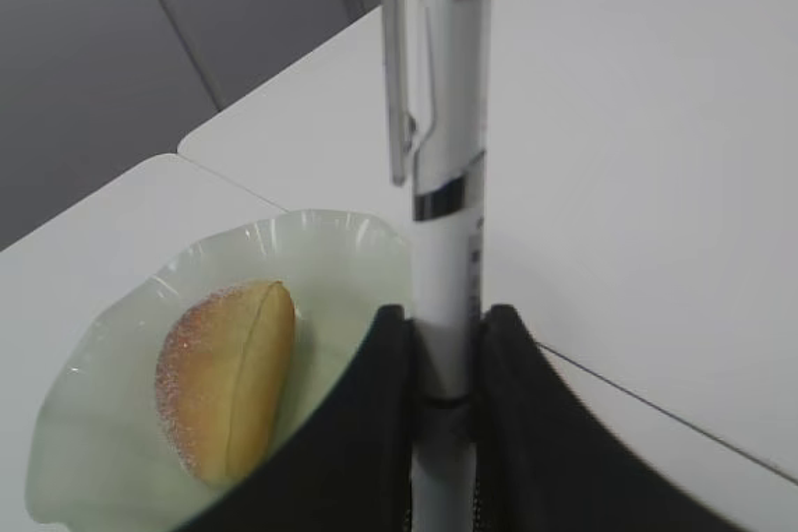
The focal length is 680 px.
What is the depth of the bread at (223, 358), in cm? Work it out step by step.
Real size ~ 10.2 cm
Endpoints: (195, 475), (242, 286)
Size in the image = sqrt((242 - 195)**2 + (475 - 286)**2) = 195 px
Depth = focal length * real size / size in the image = 680 * 10.2 / 195 = 35.6 cm
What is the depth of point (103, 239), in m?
0.59
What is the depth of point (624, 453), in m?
0.07
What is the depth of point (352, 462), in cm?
7.3
